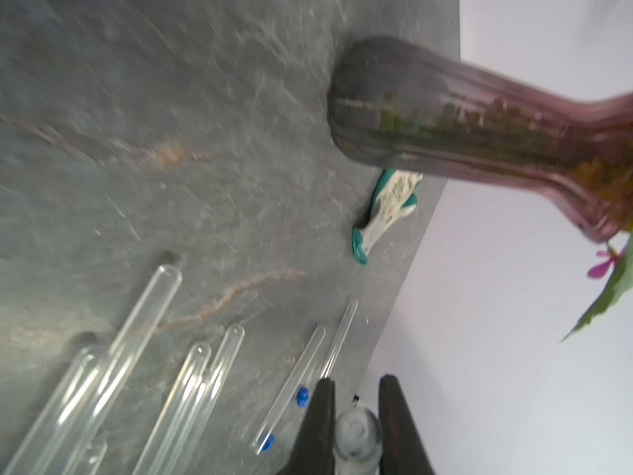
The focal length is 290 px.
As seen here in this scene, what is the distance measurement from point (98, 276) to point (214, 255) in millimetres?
65

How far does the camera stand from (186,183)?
0.173 meters

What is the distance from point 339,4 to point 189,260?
0.648 feet

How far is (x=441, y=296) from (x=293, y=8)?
0.712 meters

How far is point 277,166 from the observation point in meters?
0.223

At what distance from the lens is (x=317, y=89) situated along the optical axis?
0.224 m

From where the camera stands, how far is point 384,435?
6.8 cm

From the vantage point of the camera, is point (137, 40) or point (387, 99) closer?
point (137, 40)

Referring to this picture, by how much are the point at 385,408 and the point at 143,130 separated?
0.149 meters

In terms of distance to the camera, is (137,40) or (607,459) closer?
(137,40)

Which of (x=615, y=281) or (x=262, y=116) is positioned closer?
(x=615, y=281)

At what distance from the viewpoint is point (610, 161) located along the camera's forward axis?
146 millimetres

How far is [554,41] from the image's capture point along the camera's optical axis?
1.298 ft

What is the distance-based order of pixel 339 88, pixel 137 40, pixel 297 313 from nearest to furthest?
pixel 137 40 → pixel 339 88 → pixel 297 313

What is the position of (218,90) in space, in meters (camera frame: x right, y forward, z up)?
(-0.053, 0.165, 0.075)

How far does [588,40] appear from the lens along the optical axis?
371mm

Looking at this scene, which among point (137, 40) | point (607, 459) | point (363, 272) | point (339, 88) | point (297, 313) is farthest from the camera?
point (607, 459)

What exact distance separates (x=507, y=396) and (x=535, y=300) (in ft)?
0.731

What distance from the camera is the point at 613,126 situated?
0.145m

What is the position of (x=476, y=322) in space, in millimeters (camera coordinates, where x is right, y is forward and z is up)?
(404, 700, -199)

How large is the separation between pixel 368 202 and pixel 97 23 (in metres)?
0.303

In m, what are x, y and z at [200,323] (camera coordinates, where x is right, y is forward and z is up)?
(-0.081, 0.223, -0.057)

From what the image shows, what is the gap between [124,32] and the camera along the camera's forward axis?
4.96 inches
